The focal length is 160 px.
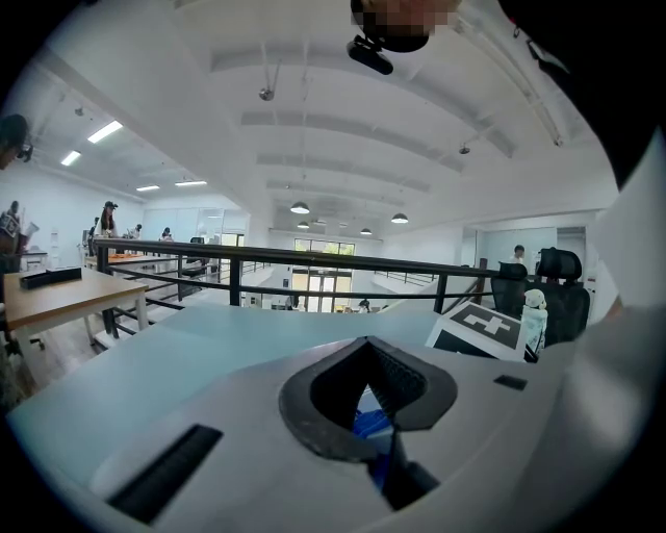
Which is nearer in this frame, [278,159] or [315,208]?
[278,159]

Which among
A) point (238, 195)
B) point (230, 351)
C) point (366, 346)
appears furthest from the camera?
point (238, 195)

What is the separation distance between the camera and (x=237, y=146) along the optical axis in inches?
111.52

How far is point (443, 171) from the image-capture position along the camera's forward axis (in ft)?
11.53

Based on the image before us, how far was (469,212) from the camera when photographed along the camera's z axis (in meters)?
3.53

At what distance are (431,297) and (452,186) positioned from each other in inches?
199.09

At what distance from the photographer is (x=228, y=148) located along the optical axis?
8.299 ft

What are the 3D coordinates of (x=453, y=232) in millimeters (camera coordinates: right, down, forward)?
(3785, -916, 4029)

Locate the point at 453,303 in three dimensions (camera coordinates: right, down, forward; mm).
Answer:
(2479, 832, 2613)

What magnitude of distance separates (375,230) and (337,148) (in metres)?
3.76

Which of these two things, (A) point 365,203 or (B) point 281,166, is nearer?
(B) point 281,166

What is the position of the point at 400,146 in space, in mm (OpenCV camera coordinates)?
(1642, -2736, 2983)

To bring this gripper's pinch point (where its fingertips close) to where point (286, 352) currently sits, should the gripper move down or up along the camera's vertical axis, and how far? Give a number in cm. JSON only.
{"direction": "down", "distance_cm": 18.7}

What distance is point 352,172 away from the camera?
4326 millimetres

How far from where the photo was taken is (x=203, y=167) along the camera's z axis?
2016 mm

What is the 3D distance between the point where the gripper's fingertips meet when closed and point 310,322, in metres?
0.52

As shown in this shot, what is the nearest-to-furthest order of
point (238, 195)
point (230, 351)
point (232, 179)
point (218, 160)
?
point (230, 351), point (218, 160), point (232, 179), point (238, 195)

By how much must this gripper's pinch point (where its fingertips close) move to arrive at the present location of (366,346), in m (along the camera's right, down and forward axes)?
(0.016, 0.002, -0.016)

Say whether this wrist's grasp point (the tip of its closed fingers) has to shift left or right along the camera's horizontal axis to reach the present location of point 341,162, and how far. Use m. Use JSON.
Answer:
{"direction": "right", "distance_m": 0.328}

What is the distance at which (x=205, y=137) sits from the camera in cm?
178.7

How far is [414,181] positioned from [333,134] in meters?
3.03

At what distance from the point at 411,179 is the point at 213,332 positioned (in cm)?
571.1

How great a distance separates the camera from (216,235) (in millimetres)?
4453

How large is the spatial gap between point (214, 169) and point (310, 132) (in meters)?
2.24

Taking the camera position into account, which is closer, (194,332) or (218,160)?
(194,332)

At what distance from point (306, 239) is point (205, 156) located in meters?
4.59

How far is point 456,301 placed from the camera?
2.63m
